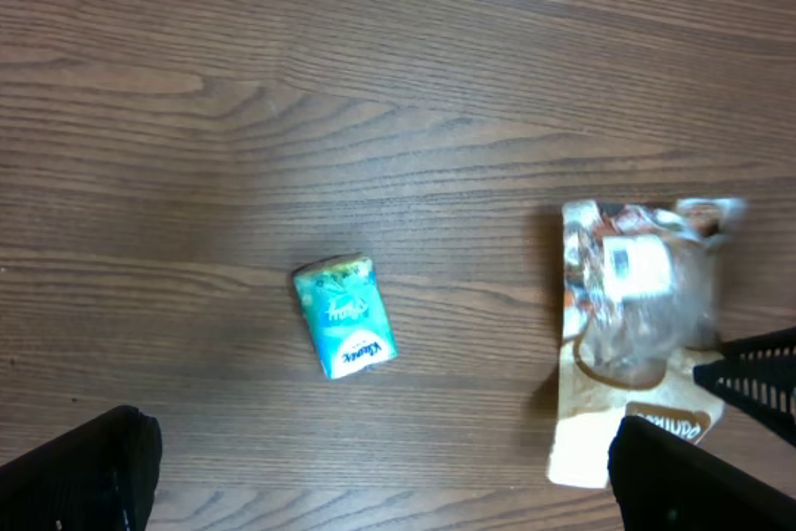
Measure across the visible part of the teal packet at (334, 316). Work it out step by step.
Physical size ≈ 5.0 cm
Endpoints: (308, 325), (381, 303)
Size in the image = √((381 - 308)² + (325 - 303)²) = 76 px
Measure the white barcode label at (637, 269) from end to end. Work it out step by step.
Physical size ≈ 4.5 cm
Endpoints: (636, 237), (639, 297)
Size in the image = √((639 - 636)² + (297 - 237)²) = 60 px
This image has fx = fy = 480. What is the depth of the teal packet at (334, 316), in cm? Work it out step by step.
Depth = focal length · physical size / size in the image = 480 · 5.0 / 76 = 31.6 cm
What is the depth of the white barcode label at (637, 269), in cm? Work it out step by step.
Depth = focal length · physical size / size in the image = 480 · 4.5 / 60 = 36.0 cm
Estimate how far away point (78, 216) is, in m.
0.306
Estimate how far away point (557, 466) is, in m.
0.356
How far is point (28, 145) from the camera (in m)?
0.296
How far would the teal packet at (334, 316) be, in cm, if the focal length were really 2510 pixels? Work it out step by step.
Depth = focal length · physical size / size in the image = 2510 · 5.0 / 76 = 165.1 cm
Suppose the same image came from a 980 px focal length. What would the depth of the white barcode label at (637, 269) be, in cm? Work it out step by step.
Depth = focal length · physical size / size in the image = 980 · 4.5 / 60 = 73.5 cm
